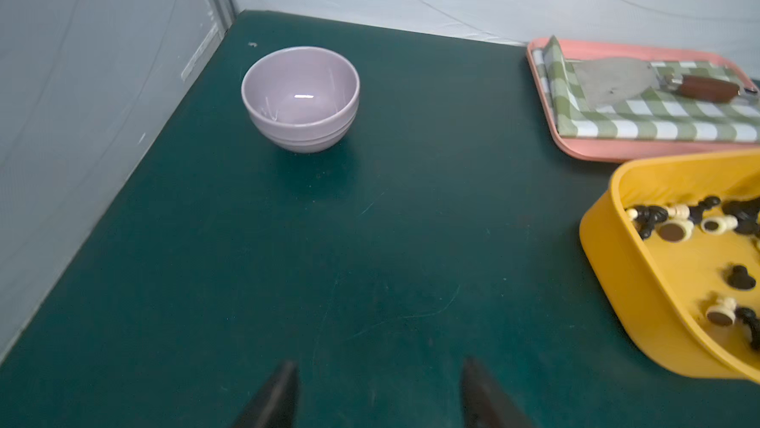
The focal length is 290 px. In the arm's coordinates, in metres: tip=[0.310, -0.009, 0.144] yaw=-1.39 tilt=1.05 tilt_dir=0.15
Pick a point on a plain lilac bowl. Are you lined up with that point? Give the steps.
Plain lilac bowl: at (300, 97)
Spot straight below the gripper: (369, 401)
Offset right in the picture ≈ -0.084 m
Offset up in the picture ≈ 0.289 m
Picture right, in the arm's axes = (cos(yaw), sin(yaw)) = (cos(-1.39), sin(-1.39)) = (0.180, -0.984)
Picture up, in the arm's axes = (-sin(yaw), cos(yaw)) = (0.984, 0.180)
Move = offset right · picture right + offset up · picture up = -0.084 · (0.180, -0.984) + 0.289 · (0.984, 0.180) = (0.269, 0.135) m
Target = tip + move = (0.310, -0.009) + (0.269, 0.135) = (0.579, 0.126) m
Distance to move = √(0.269² + 0.135²) = 0.301 m
Lined up (within 0.02 m)? 0.301 ≥ 0.02, so no
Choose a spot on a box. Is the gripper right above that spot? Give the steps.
Box: at (627, 287)
Spot straight below the gripper: (369, 401)
Offset right in the picture ≈ 0.197 m
Offset up in the picture ≈ 0.068 m
Picture right, in the arm's axes = (cos(yaw), sin(yaw)) = (cos(-1.39), sin(-1.39)) = (0.180, -0.984)
Picture up, in the arm's axes = (-sin(yaw), cos(yaw)) = (0.984, 0.180)
Move = offset right · picture right + offset up · picture up = 0.197 · (0.180, -0.984) + 0.068 · (0.984, 0.180) = (0.102, -0.182) m
Target = tip + move = (0.310, -0.009) + (0.102, -0.182) = (0.412, -0.191) m
Distance to move = √(0.102² + (-0.182)²) = 0.209 m
Lined up (within 0.02 m)? 0.209 ≥ 0.02, so no
